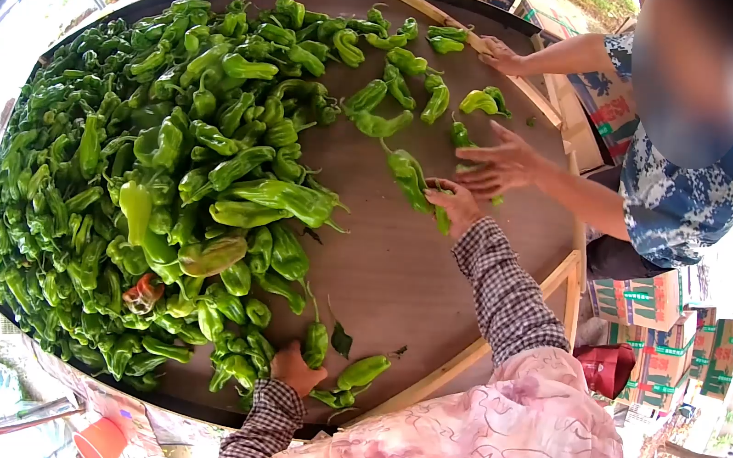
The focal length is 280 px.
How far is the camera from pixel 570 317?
0.53m

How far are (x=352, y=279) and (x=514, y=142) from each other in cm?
39.8

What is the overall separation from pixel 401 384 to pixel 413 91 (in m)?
0.63

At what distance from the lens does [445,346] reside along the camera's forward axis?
0.51 m

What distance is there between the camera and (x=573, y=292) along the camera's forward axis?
53.8 centimetres

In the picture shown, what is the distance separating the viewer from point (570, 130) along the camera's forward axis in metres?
0.86

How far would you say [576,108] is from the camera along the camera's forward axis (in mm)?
847

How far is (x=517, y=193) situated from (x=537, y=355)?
0.34 m

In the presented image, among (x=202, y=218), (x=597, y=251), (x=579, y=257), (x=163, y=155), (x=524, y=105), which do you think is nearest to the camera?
(x=163, y=155)

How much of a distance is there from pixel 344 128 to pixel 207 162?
0.914ft

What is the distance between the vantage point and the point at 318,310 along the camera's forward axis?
0.48m

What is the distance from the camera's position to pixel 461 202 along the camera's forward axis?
0.44 metres

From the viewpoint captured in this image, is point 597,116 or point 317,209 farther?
point 597,116

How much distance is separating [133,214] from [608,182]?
1.27 m

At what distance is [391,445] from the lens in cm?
21.3

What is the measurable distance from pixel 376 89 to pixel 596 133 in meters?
1.01

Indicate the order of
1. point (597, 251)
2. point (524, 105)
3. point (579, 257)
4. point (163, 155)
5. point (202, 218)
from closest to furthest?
1. point (163, 155)
2. point (202, 218)
3. point (579, 257)
4. point (524, 105)
5. point (597, 251)

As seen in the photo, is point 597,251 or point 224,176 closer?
point 224,176

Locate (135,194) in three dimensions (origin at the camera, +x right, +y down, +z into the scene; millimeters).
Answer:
(-338, -57, 311)

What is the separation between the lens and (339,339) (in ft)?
1.58

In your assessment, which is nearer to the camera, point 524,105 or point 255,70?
point 255,70

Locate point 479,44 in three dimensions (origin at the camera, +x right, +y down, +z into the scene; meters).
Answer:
(0.307, -0.501, 0.601)

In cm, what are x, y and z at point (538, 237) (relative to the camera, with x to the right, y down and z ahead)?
(39.2, 1.3, 55.8)
